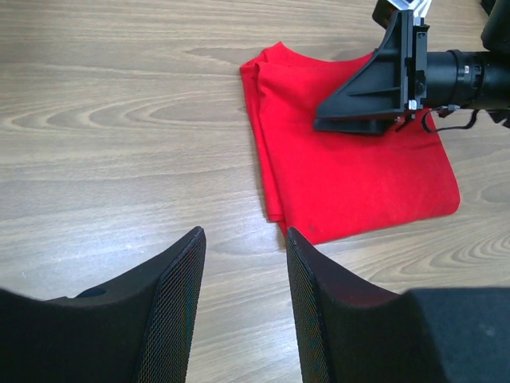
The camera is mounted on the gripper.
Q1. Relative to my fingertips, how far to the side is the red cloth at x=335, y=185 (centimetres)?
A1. Right 9.4 centimetres.

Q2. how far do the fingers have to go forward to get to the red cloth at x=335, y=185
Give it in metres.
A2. 0.149 metres.

